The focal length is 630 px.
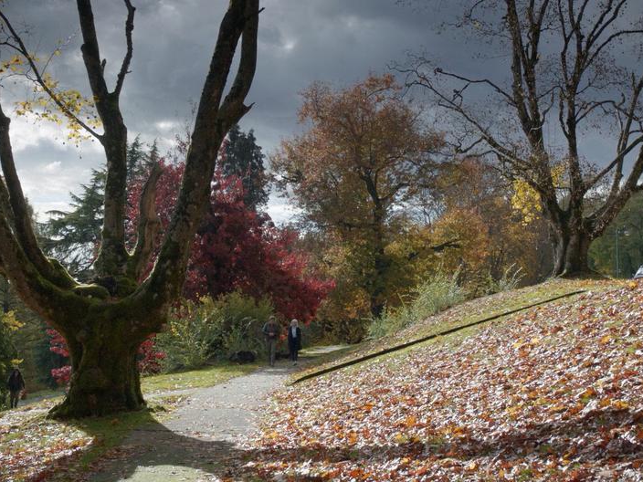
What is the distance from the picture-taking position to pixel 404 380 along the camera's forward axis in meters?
11.5

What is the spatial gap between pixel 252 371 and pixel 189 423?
9.14 m

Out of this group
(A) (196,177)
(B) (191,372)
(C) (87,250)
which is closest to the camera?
(A) (196,177)

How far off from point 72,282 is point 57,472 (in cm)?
516

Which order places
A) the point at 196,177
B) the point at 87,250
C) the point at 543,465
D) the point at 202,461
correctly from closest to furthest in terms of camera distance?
the point at 543,465
the point at 202,461
the point at 196,177
the point at 87,250

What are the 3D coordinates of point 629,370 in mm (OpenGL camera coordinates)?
(3476, -1458, -7207)

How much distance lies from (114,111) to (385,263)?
19.5 meters

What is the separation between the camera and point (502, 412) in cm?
712

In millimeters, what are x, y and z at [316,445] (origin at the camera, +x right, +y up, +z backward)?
(-64, -2564, -7938)

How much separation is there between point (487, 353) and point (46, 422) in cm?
781

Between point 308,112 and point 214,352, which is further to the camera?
point 308,112

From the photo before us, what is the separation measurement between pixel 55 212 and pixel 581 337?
1611 inches

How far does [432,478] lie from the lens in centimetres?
551

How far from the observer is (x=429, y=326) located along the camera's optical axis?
18134mm

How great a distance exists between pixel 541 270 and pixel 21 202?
47.0 m

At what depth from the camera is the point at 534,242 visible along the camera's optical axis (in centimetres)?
4940

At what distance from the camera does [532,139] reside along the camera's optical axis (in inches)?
806

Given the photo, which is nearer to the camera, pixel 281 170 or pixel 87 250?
pixel 281 170

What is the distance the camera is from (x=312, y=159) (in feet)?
101

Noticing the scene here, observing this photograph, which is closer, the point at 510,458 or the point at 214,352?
the point at 510,458

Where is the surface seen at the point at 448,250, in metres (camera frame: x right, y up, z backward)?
(6.46, -0.49, -32.24)

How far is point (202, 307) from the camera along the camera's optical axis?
23035mm

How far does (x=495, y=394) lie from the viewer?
318 inches
